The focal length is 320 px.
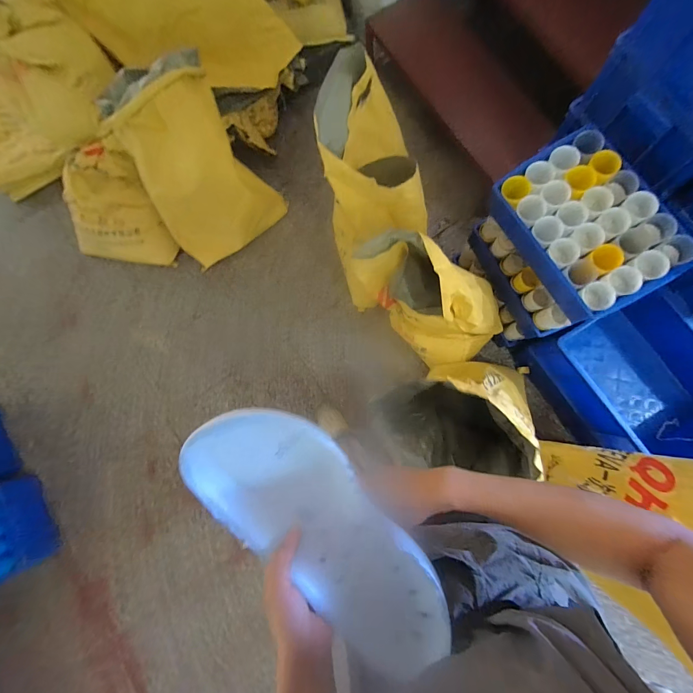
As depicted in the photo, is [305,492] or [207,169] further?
[207,169]

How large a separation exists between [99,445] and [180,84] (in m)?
1.409

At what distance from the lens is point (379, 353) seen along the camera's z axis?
50.03 inches

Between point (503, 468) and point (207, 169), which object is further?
point (207, 169)

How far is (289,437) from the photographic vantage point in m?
0.335

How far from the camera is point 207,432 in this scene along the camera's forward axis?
0.306 meters

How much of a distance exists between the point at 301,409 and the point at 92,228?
116.3 centimetres

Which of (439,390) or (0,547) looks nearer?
(439,390)

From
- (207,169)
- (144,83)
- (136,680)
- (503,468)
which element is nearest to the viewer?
(503,468)

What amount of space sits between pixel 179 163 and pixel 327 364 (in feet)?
2.966

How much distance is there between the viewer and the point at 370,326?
1297mm

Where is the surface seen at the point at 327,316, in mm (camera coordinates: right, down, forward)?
(-79, -126, 1336)

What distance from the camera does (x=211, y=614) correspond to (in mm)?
1234

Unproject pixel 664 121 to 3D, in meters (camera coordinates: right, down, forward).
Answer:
(0.710, -0.501, 0.711)

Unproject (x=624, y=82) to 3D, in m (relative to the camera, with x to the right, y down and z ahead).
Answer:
(0.658, -0.625, 0.753)

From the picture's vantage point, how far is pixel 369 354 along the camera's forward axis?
1.282m

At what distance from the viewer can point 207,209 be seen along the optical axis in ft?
4.117

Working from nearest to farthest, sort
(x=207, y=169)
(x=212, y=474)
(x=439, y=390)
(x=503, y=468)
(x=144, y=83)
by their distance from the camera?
(x=212, y=474) < (x=503, y=468) < (x=439, y=390) < (x=144, y=83) < (x=207, y=169)

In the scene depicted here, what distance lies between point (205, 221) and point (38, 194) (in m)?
1.213

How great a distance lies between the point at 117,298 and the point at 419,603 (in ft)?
5.539

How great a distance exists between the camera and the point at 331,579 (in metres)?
0.337

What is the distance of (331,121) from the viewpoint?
2.590 ft

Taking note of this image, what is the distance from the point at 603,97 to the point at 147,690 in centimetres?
251.0
